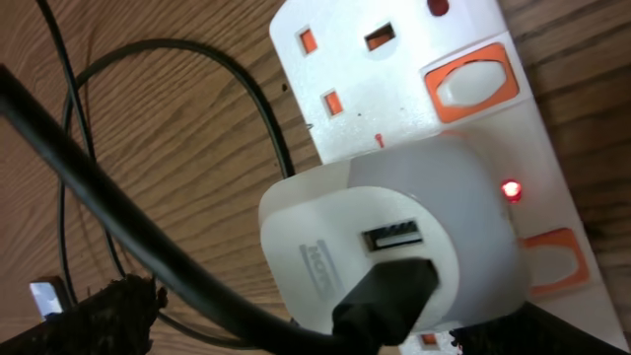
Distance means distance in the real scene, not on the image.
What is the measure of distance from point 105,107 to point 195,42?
0.10 metres

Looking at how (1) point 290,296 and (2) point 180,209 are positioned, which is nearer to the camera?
(1) point 290,296

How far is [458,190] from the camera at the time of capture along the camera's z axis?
2.55 inches

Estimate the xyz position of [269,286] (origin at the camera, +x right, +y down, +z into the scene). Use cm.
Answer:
(-2.4, 6.2, 18.0)

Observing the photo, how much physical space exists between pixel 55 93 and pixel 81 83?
1.67 inches

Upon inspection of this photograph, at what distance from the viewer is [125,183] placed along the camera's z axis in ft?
0.75

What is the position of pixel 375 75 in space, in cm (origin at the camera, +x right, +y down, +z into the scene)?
(1.9, -3.0, 9.7)

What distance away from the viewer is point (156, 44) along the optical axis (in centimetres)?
17.5

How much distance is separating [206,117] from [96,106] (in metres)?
0.11

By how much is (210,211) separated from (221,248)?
2.4 cm

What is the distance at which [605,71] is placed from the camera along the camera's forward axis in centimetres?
9.0

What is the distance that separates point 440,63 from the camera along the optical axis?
3.49 inches

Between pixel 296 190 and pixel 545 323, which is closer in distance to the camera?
pixel 545 323

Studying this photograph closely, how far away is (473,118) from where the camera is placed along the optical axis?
88mm

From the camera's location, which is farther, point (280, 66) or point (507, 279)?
point (280, 66)

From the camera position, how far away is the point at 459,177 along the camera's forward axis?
2.58 inches

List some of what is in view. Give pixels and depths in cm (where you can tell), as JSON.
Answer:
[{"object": "socket", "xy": [395, 60], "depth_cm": 9.3}, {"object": "white adapter", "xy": [395, 212], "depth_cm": 6.9}, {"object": "free outlet", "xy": [345, 69], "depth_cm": 10.1}, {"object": "red light", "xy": [510, 190]}]

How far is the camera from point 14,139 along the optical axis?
1.004 feet
